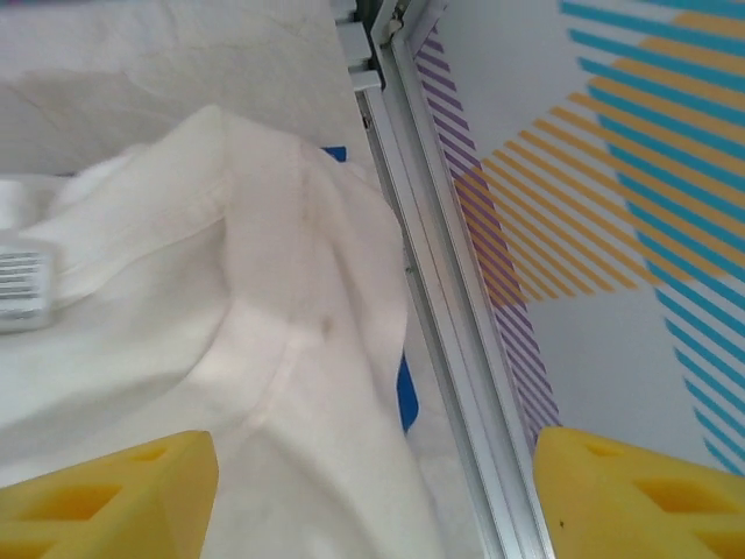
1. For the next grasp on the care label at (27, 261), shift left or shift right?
left
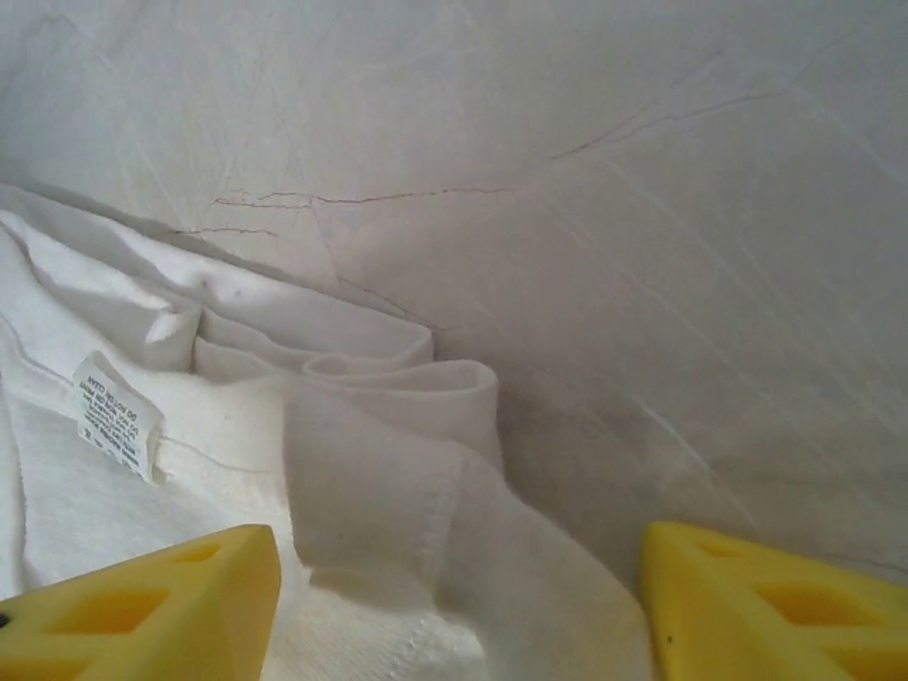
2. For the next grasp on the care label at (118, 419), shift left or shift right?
left
